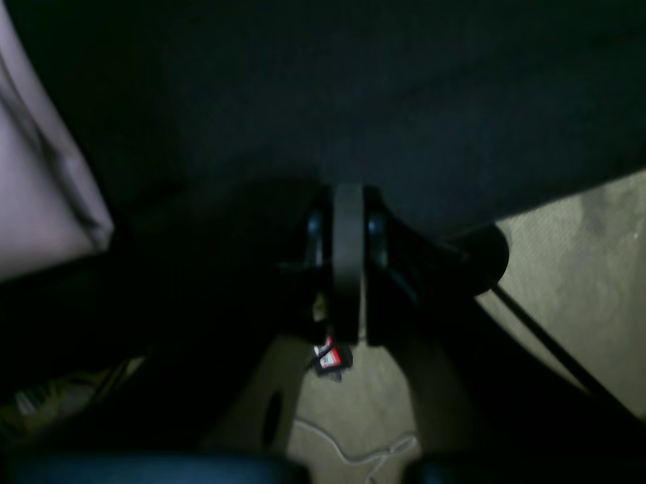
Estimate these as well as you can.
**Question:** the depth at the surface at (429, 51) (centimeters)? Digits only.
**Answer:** 12.7

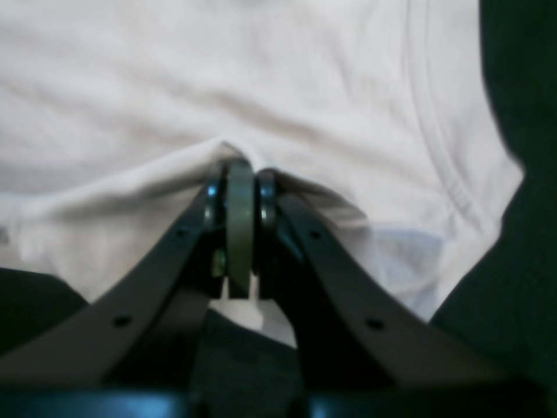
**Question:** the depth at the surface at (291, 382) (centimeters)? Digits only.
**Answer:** 19.4

